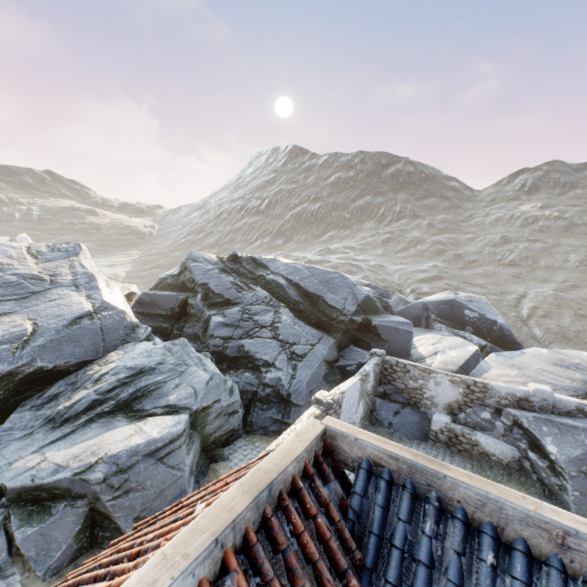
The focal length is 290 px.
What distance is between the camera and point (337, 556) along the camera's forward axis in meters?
2.17

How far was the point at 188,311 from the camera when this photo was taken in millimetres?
17109

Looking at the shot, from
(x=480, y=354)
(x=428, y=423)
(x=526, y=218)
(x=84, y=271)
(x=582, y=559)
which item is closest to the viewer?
(x=582, y=559)

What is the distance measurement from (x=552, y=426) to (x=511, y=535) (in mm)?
12163

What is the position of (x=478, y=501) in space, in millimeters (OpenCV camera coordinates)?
(1379, 1550, 2189)

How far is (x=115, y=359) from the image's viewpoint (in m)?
11.5

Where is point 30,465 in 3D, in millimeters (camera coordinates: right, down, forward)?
(-6858, 4488, 7660)

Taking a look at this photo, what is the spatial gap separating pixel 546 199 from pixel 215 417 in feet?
333

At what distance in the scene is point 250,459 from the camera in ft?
35.8

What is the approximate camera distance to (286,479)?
227 cm

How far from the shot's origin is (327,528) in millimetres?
2316

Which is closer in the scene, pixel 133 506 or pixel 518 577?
pixel 518 577

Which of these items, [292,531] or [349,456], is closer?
[292,531]

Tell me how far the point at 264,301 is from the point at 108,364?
7.93m

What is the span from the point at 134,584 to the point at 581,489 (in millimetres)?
14220

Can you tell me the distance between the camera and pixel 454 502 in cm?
227

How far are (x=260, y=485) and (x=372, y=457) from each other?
1.08 m

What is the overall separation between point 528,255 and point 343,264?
34866 millimetres

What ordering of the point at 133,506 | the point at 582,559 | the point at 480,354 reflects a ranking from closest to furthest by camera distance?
the point at 582,559 < the point at 133,506 < the point at 480,354

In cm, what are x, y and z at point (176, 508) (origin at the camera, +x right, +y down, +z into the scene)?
(-141, 259, 353)

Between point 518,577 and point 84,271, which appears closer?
point 518,577

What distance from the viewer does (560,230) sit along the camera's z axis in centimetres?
6150

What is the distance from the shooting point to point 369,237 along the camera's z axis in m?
70.9
